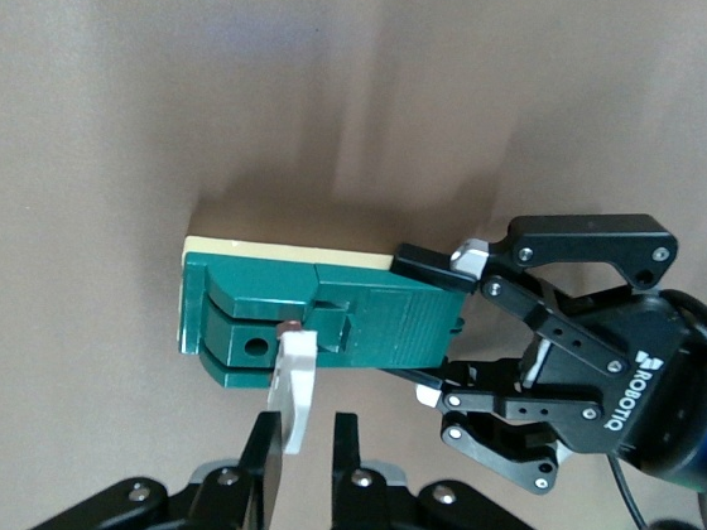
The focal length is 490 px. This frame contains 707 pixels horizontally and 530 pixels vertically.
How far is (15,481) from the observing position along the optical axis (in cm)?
23.7

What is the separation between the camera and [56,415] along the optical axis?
0.225 meters

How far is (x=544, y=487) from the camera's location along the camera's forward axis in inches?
9.20

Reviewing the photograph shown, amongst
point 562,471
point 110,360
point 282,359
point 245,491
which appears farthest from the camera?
point 562,471

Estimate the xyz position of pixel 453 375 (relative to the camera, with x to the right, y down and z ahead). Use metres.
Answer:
(0.047, 0.052, 0.231)

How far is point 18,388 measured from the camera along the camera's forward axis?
0.215m

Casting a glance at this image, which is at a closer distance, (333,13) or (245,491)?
(245,491)

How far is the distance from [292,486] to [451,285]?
16.0 centimetres

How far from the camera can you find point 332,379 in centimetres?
25.0

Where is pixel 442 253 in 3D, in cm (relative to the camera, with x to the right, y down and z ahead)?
(4.2, -0.6, 23.0)

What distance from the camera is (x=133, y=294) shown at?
20.6cm

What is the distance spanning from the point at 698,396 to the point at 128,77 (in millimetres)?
237

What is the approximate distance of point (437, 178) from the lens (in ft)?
0.698

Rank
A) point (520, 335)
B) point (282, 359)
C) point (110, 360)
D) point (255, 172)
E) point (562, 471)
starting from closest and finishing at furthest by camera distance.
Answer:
point (282, 359) → point (255, 172) → point (110, 360) → point (520, 335) → point (562, 471)

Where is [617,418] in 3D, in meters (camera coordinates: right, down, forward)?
(0.113, 0.065, 0.208)

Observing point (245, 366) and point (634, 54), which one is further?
point (634, 54)

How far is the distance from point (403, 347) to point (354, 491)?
0.343ft

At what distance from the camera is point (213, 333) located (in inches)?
7.07

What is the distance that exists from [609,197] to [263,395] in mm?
195

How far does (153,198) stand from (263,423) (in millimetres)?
100

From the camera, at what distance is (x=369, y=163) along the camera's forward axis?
203 millimetres

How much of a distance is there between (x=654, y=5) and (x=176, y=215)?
0.211 meters

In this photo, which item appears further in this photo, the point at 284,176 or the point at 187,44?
the point at 284,176
